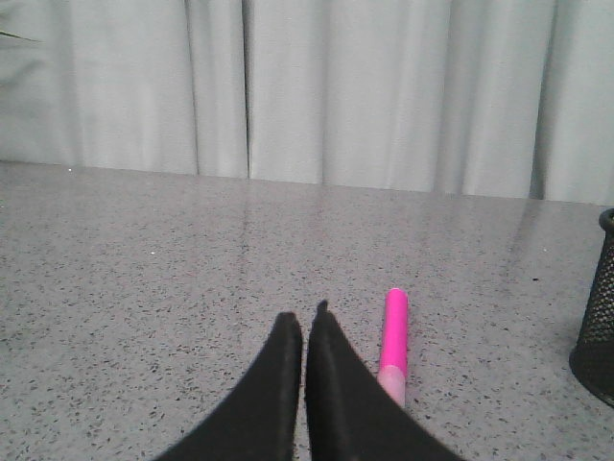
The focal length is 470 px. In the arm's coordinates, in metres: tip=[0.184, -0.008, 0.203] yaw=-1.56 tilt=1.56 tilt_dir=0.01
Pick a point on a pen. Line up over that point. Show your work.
Pen: pixel (393, 344)
Where the gripper would land: below the image
Gap right in the image ~ 0.061 m
Gap up in the image ~ 0.138 m
Image right, in the arm's axes = (cos(yaw), sin(yaw)) = (cos(-1.56), sin(-1.56)) = (0.011, -1.000)
Image up, in the arm's axes = (-sin(yaw), cos(yaw)) = (1.000, 0.011)
Move = gap right * image right + gap up * image up = 0.061 * (0.011, -1.000) + 0.138 * (1.000, 0.011) = (0.139, -0.059) m
Target = tip + move = (0.184, -0.008) + (0.139, -0.059) = (0.323, -0.067) m
Distance to move = sqrt(0.139**2 + (-0.059)**2) = 0.151 m
Lined up already (within 0.02 m)? 0.151 >= 0.02, so no
